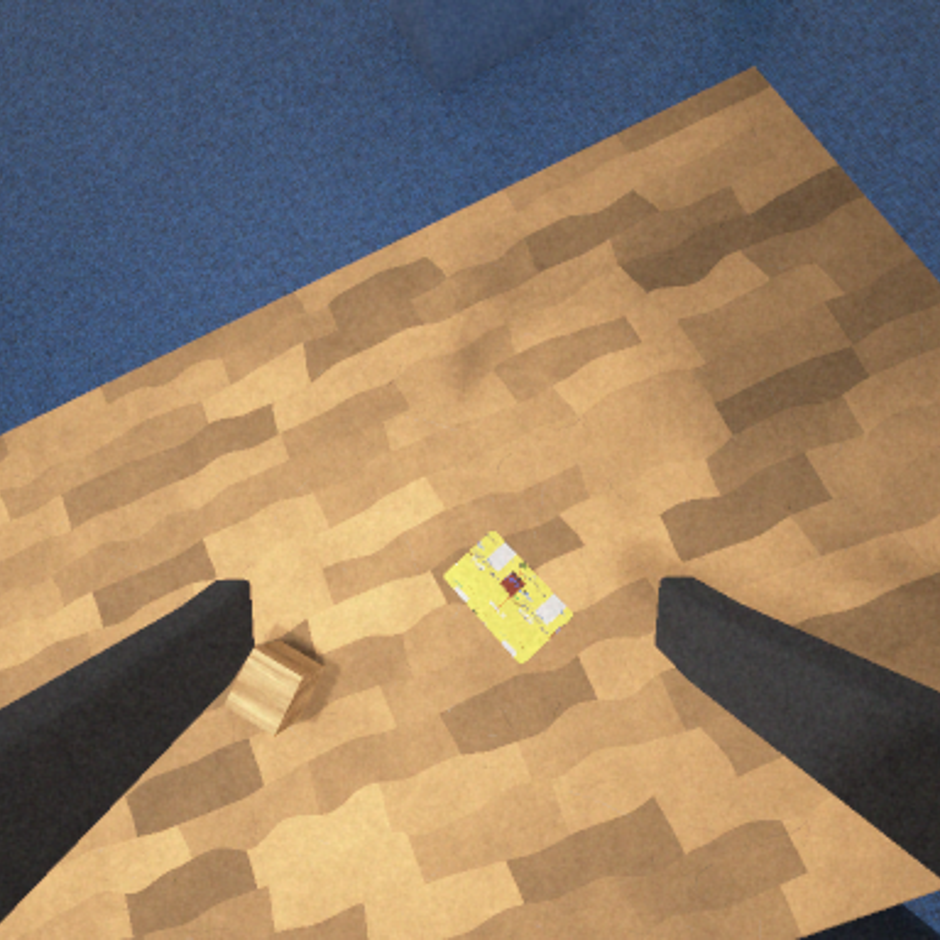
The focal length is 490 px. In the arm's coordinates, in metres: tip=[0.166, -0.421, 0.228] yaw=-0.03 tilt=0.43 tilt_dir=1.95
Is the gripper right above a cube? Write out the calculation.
Cube: pixel (275, 686)
Where the gripper would land: (489, 592)
Error right in the image ≈ -0.150 m
Error up in the image ≈ -0.063 m
Image right, in the arm's axes = (cos(yaw), sin(yaw)) = (cos(-0.03), sin(-0.03)) = (1.000, -0.030)
Image up, in the arm's axes = (-sin(yaw), cos(yaw)) = (0.030, 1.000)
Move = error right * image right + error up * image up = -0.150 * (1.000, -0.030) + (-0.063) * (0.030, 1.000) = (-0.152, -0.059) m
Target = tip + move = (0.166, -0.421) + (-0.152, -0.059) = (0.014, -0.480) m
Distance to move = sqrt((-0.152)^2 + (-0.059)^2) = 0.163 m
Lined up (within 0.02 m)? 0.163 >= 0.02, so no
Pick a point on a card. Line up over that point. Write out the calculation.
Card: pixel (507, 596)
Where the gripper would land: (489, 592)
Error right in the image ≈ 0.014 m
Error up in the image ≈ -0.003 m
Image right, in the arm's axes = (cos(yaw), sin(yaw)) = (cos(-0.03), sin(-0.03)) = (1.000, -0.030)
Image up, in the arm's axes = (-sin(yaw), cos(yaw)) = (0.030, 1.000)
Move = error right * image right + error up * image up = 0.014 * (1.000, -0.030) + (-0.003) * (0.030, 1.000) = (0.014, -0.003) m
Target = tip + move = (0.166, -0.421) + (0.014, -0.003) = (0.180, -0.424) m
Distance to move = sqrt(0.014^2 + (-0.003)^2) = 0.014 m
Lined up to begin with (within 0.02 m)? 0.014 < 0.02, so yes
